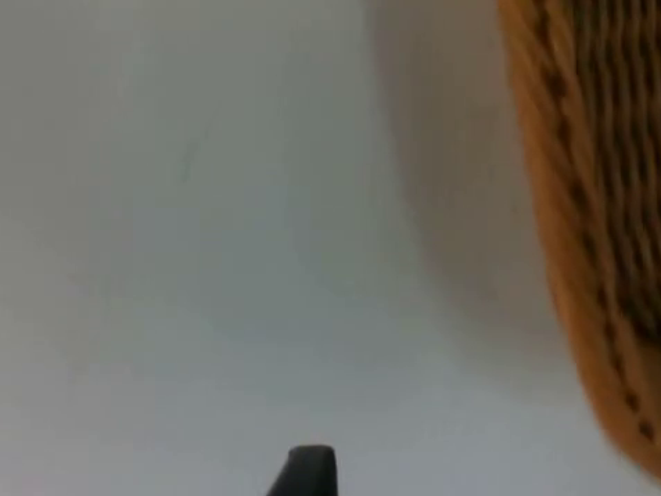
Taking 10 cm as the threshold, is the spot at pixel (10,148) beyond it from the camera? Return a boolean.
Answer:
True
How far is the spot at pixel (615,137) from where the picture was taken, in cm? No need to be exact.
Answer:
Close to 25 cm.
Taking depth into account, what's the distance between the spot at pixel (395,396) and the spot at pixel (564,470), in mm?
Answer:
My estimate is 58 mm.
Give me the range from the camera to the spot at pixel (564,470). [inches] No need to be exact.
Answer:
Its depth is about 10 in.
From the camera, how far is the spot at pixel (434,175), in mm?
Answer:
Estimated at 263 mm.
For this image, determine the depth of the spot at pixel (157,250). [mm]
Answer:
About 252 mm from the camera.
